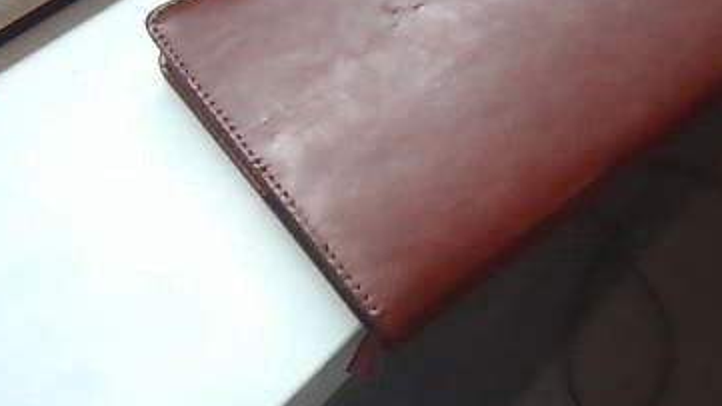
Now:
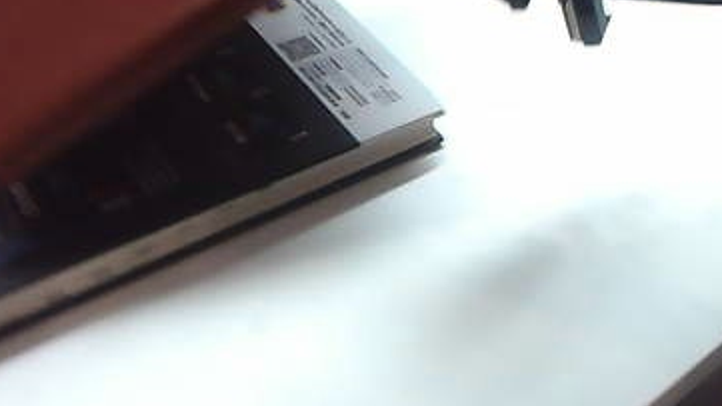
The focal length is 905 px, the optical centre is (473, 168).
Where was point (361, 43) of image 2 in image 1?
out of view
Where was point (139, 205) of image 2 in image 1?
out of view
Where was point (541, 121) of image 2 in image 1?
out of view
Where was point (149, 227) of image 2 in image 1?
out of view
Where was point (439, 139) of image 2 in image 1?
out of view
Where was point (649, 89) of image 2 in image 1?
out of view
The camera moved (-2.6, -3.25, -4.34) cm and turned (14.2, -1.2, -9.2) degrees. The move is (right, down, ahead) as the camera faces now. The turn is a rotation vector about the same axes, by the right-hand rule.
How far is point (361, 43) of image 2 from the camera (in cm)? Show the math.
Match in image 1: out of view, so can't triangulate
Estimated depth ≈ 47.6 cm
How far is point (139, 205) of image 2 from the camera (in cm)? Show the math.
Match in image 1: out of view, so can't triangulate
Estimated depth ≈ 38.4 cm
